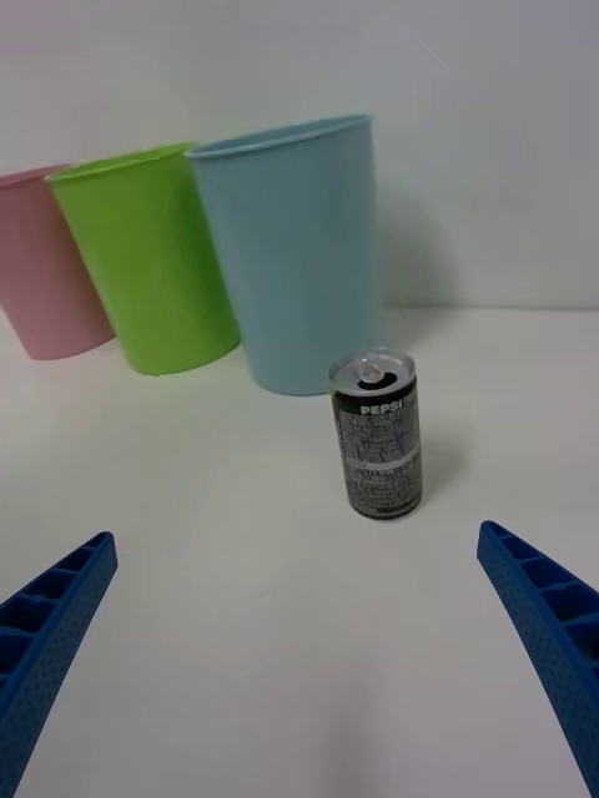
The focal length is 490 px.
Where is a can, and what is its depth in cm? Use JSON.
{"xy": [377, 433], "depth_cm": 28.4}
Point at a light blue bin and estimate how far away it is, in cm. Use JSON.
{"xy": [297, 251], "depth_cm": 39.6}
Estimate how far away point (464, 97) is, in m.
0.466
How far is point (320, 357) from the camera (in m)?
0.449
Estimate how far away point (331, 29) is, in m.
0.484
